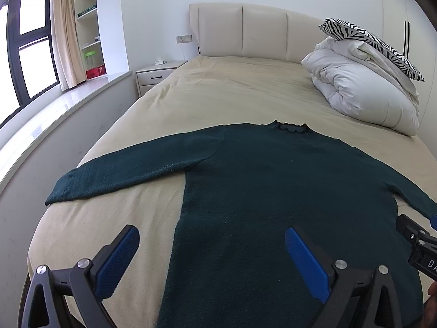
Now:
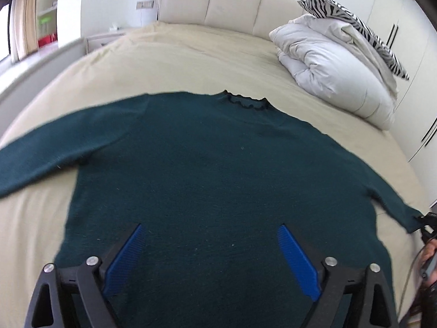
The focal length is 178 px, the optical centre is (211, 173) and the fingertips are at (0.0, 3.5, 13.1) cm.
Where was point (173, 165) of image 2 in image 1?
[249, 172]
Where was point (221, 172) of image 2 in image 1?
[278, 176]
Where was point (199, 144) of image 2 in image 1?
[263, 159]
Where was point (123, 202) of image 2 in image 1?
[223, 192]
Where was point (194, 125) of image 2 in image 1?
[258, 147]
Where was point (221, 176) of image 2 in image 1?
[279, 178]
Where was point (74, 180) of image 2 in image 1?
[184, 179]
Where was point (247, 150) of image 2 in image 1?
[294, 163]
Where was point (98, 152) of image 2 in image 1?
[198, 163]
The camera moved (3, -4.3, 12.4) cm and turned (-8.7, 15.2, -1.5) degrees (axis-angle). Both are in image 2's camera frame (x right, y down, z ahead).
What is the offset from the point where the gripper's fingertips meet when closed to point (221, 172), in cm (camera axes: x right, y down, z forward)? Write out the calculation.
In image 1: (278, 176)
Lens distortion: small
With the camera's turn undone = (278, 176) rotated by (8.7, -15.2, 1.5) degrees = (228, 150)
Parallax in y = 150 - 172 = -22 px
Pixels from centre = 150 - 173 = -23 px
Depth = (focal length * move down - pixels from centre * move ahead) / parallax = (178 * (-4.3) - (-23) * 12.4) / (-22) = (-765.4 - (-285.2)) / (-22) = -480.2 / (-22) = 21.8 cm
Right of the camera = (x - centre x) * depth / focal length = (221 - 211) * 21.8 / 178 = 1.2 cm
Down from the camera = (y - centre y) * depth / focal length = (172 - 173) * 21.8 / 178 = -0.1 cm
From the fingertips = (right, down, depth) - fingertips = (1.2, -0.1, 21.8) - (0.0, 3.5, 13.1) = (1.2, -3.6, 8.7) cm
Between the fingers? no
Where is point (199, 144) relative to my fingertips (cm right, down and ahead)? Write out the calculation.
In image 1: (263, 159)
Lens distortion: too large to triangulate
Depth by eye ≈ 23.1 cm
Right of the camera = (x - centre x) * depth / focal length = (199 - 211) * 23.1 / 178 = -1.6 cm
Down from the camera = (y - centre y) * depth / focal length = (144 - 173) * 23.1 / 178 = -3.8 cm
From the fingertips = (right, down, depth) - fingertips = (-1.6, -3.8, 23.1) - (0.0, 3.5, 13.1) = (-1.6, -7.3, 10.0) cm
Between the fingers? no
